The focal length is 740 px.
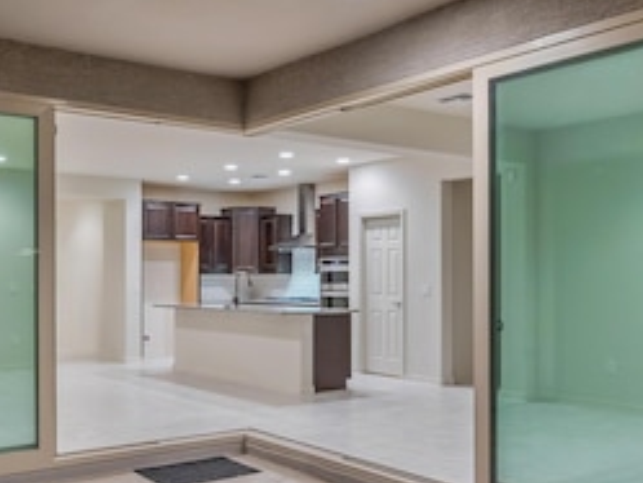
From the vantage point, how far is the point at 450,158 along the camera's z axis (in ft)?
27.1

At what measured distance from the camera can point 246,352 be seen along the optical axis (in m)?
8.14

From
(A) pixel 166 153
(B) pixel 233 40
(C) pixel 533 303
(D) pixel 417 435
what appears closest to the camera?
(C) pixel 533 303

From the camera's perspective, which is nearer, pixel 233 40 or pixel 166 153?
pixel 233 40

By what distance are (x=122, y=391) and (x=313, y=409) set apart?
2.21 meters

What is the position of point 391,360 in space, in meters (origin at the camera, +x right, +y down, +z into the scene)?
(0.80, 1.44, 9.09)

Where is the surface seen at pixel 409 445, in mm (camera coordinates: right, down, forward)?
(587, 1433, 5260)

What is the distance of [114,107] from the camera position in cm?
472

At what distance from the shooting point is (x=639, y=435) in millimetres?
3287

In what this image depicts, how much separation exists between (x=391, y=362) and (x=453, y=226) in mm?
1826

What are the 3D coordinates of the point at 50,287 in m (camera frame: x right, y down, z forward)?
(-1.70, 0.29, 4.44)

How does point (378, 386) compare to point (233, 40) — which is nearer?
point (233, 40)

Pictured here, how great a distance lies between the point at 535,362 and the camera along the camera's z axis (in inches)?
144

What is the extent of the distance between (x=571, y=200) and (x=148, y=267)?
8.77 m

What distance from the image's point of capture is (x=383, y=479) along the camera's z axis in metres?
4.21

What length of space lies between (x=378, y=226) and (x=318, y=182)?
1730 millimetres

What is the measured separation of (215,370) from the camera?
28.1ft

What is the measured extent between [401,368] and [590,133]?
580 cm

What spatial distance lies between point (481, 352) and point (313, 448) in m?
1.71

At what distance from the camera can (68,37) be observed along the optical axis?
14.1 ft

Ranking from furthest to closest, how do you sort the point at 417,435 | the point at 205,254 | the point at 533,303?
the point at 205,254 > the point at 417,435 > the point at 533,303

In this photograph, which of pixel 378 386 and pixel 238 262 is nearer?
pixel 378 386

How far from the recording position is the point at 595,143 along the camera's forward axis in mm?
3505
